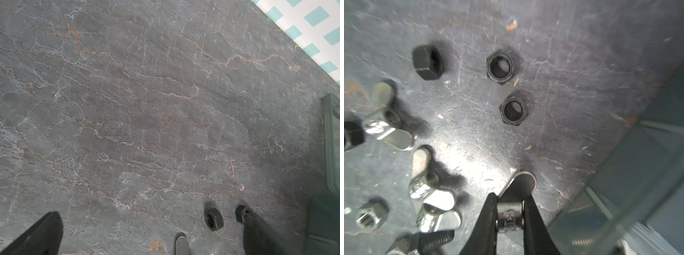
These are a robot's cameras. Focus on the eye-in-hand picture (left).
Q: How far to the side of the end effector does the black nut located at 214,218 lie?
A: 7.7 centimetres right
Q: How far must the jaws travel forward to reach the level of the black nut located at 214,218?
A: roughly 8.2 centimetres
